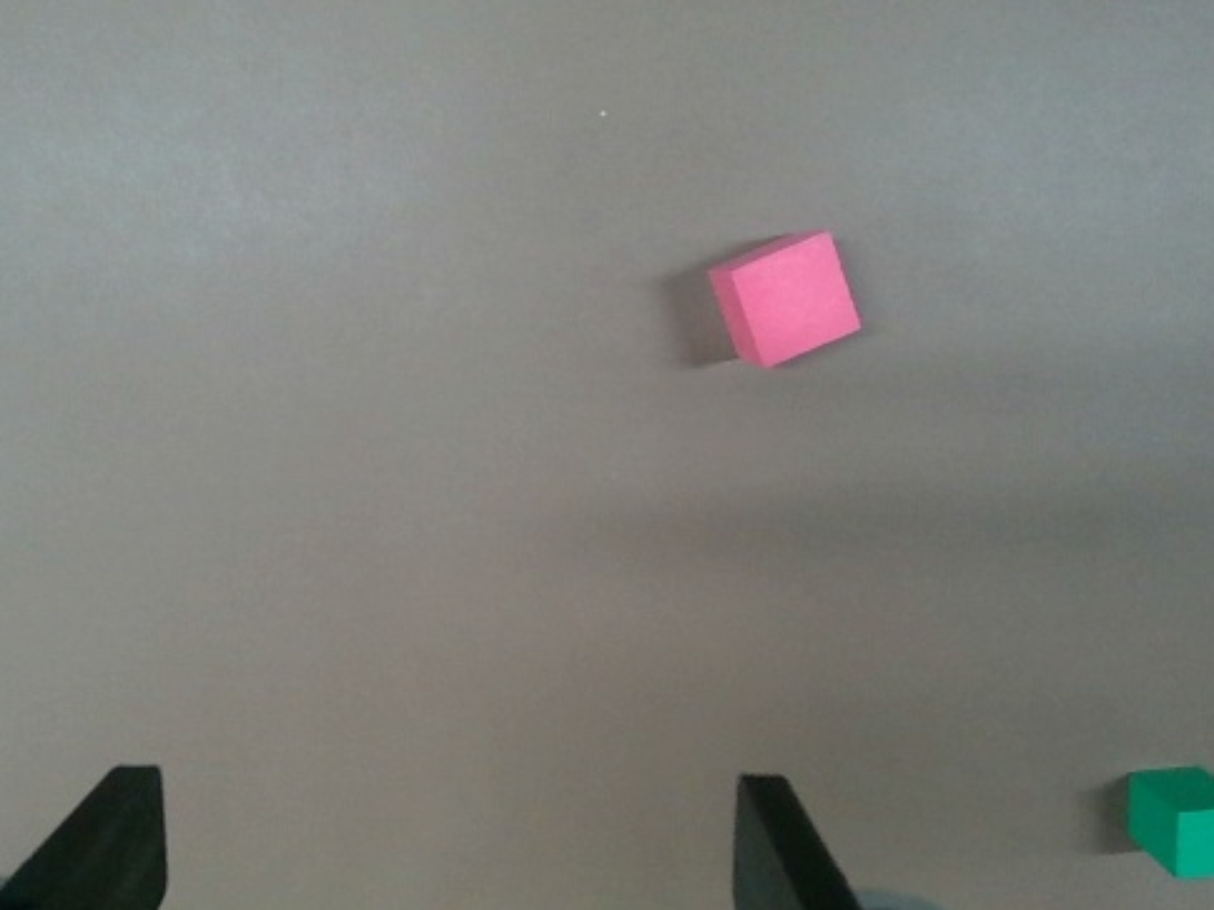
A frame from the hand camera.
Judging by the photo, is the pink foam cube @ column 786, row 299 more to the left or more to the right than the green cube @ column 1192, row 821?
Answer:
left
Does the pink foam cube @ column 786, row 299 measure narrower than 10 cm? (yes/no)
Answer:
yes
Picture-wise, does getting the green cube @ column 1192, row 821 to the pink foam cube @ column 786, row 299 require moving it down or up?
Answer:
up
